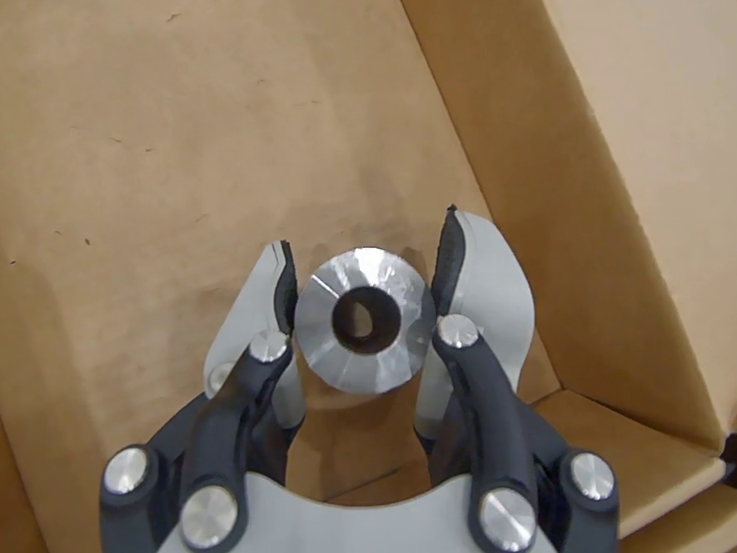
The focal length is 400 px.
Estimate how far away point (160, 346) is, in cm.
14.8
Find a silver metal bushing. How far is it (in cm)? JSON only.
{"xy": [323, 340], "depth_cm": 10.5}
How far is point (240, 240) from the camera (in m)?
0.155
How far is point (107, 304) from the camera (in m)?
0.148
